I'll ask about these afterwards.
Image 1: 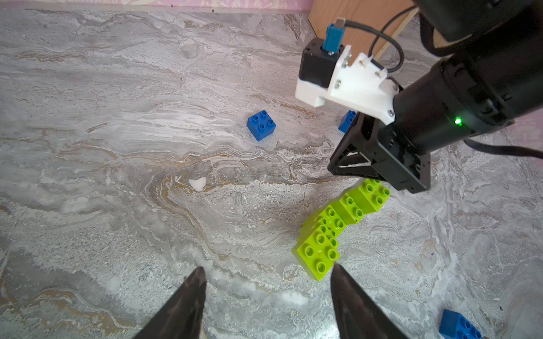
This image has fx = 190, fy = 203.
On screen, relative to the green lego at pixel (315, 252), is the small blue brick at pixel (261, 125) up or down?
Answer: Up.
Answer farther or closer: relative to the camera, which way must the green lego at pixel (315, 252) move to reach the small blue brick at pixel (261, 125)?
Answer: Farther.
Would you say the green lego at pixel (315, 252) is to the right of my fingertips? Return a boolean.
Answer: True
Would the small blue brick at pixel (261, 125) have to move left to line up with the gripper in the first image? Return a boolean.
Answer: False
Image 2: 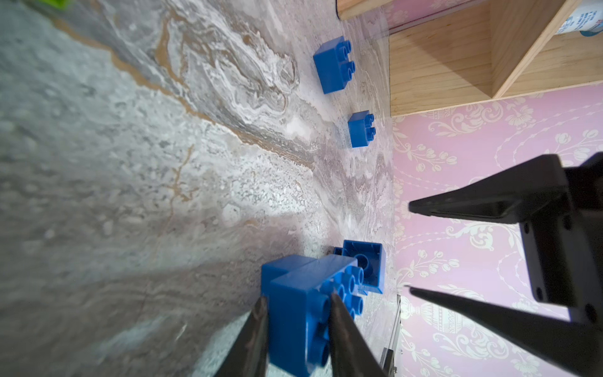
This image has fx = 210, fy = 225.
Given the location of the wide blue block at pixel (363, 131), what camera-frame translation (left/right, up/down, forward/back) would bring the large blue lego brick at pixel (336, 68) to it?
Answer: Right 45mm / down 31mm / forward 73mm.
